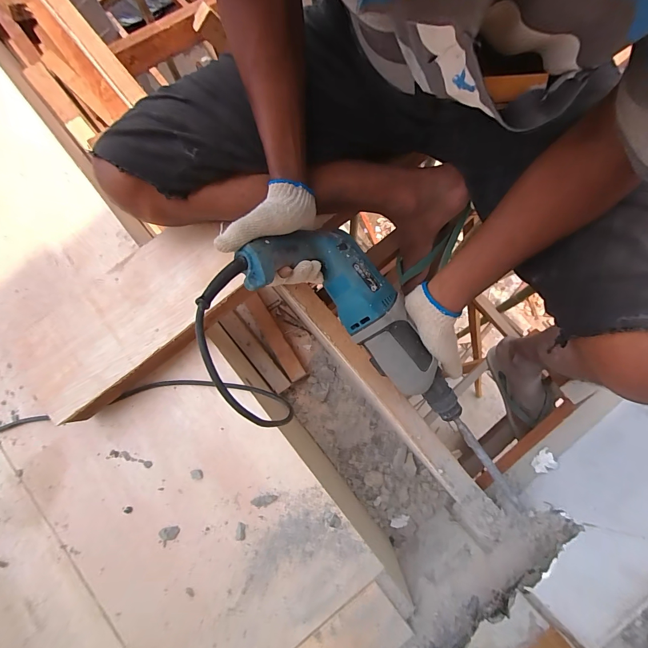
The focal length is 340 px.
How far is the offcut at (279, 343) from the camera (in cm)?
75.5
